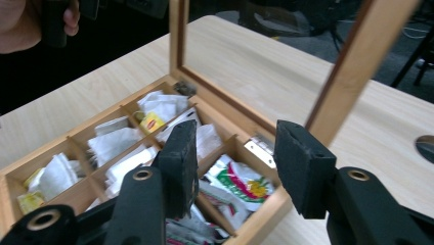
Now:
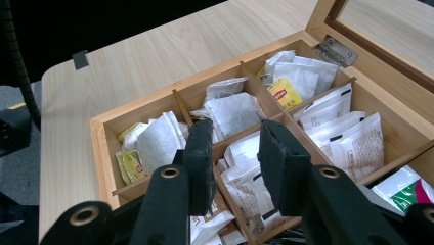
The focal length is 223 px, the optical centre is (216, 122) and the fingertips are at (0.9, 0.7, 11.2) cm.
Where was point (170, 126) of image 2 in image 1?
[60, 164]
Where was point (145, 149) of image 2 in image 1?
[46, 187]
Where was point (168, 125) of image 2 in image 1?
[58, 163]
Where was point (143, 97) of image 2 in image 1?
[41, 147]
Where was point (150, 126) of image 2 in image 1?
[46, 167]
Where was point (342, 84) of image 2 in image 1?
[188, 108]
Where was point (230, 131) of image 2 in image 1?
[110, 157]
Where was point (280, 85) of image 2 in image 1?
[150, 117]
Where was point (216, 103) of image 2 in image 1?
[96, 140]
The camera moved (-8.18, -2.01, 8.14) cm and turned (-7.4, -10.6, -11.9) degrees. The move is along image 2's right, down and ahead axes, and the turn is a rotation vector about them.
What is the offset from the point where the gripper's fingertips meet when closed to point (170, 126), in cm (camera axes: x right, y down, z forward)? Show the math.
In image 1: (60, 164)
Lens distortion: small
With the camera's turn undone = (60, 164) rotated by (7.4, 10.6, 11.9) degrees = (114, 107)
Parallax in x = 114 − 170 = -56 px
Pixels from centre = 114 − 216 = -102 px
Depth = (focal length × move right − pixels from centre × move ahead) ÷ parallax = (223 × (-8.18) − (-102) × 8.14) ÷ (-56) = (-1824.14 − (-830.28)) ÷ (-56) = -993.86 ÷ (-56) = 17.7 cm
Right of the camera = (x − centre x) × depth ÷ focal length = (170 − 216) × 17.7 ÷ 223 = -3.7 cm
Down from the camera = (y − centre y) × depth ÷ focal length = (126 − 122) × 17.7 ÷ 223 = 0.3 cm
Offset = (right, down, depth) − fingertips = (-3.7, 0.3, 17.7) − (0.9, 0.7, 11.2) = (-4.6, -0.4, 6.5) cm
Between the fingers? no
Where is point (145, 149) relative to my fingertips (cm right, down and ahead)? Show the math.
In image 1: (46, 187)
Lens distortion: small
With the camera's turn undone = (46, 187) rotated by (7.4, 10.6, 11.9) degrees = (100, 124)
Parallax in x = 100 − 145 = -45 px
Pixels from centre = 100 − 216 = -116 px
Depth = (focal length × move right − pixels from centre × move ahead) ÷ parallax = (223 × (-8.18) − (-116) × 8.14) ÷ (-45) = (-1824.14 − (-944.24)) ÷ (-45) = -879.9 ÷ (-45) = 19.6 cm
Right of the camera = (x − centre x) × depth ÷ focal length = (145 − 216) × 19.6 ÷ 223 = -6.2 cm
Down from the camera = (y − centre y) × depth ÷ focal length = (149 − 122) × 19.6 ÷ 223 = 2.4 cm
Offset = (right, down, depth) − fingertips = (-6.2, 2.4, 19.6) − (0.9, 0.7, 11.2) = (-7.1, 1.7, 8.4) cm
Between the fingers? no
